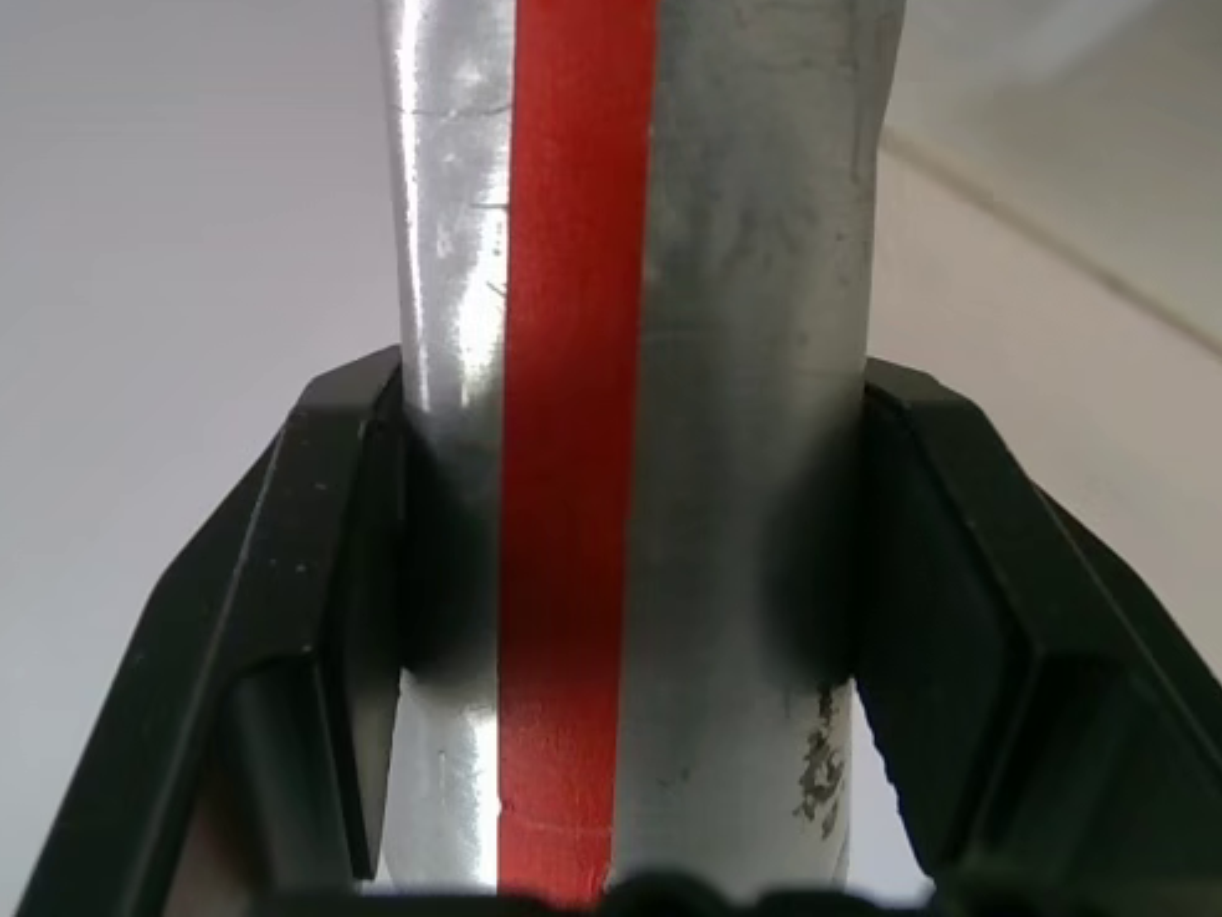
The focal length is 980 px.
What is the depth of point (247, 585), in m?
0.064
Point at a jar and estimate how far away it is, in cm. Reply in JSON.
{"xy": [629, 222], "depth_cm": 6.9}
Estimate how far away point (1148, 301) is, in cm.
20.2
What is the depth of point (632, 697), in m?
0.077
